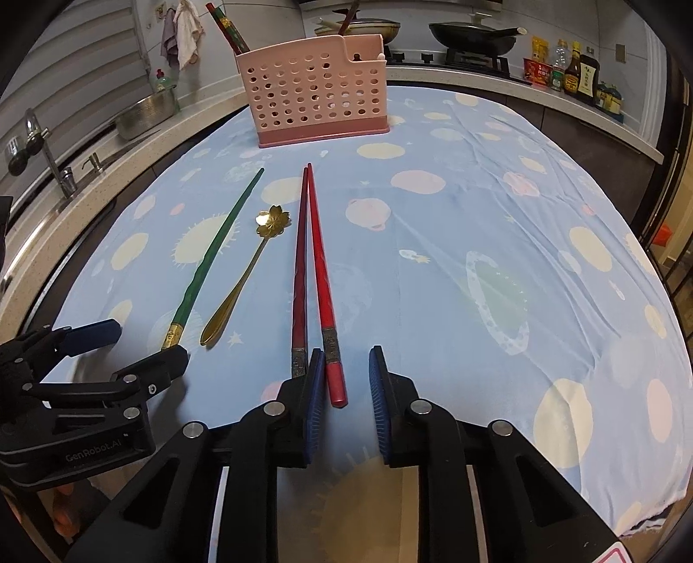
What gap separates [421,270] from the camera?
15.7 cm

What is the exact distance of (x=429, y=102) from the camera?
0.414 metres

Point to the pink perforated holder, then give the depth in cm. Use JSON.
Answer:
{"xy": [312, 95], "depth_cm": 26.9}

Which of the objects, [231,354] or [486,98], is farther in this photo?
[486,98]

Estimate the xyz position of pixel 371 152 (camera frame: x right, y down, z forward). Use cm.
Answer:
(2.6, -15.2, 26.8)

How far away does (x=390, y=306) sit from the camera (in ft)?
0.472

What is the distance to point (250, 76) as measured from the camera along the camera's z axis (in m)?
0.241

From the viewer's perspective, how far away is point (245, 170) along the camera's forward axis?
0.909 ft

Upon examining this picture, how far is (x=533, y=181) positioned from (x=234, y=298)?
0.986ft

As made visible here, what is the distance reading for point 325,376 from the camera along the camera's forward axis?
0.120 m

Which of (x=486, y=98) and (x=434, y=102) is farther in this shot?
(x=486, y=98)

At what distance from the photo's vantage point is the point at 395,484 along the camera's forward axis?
0.087 metres

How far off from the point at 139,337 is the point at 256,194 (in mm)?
166

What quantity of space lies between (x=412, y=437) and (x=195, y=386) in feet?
0.379

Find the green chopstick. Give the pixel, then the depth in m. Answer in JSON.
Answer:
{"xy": [208, 260], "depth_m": 0.185}

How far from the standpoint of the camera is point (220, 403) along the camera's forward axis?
0.117 meters

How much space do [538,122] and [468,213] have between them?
68.2cm

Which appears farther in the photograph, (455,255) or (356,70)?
(356,70)

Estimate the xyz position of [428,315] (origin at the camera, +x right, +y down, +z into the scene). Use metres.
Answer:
(0.042, 0.013, 0.137)
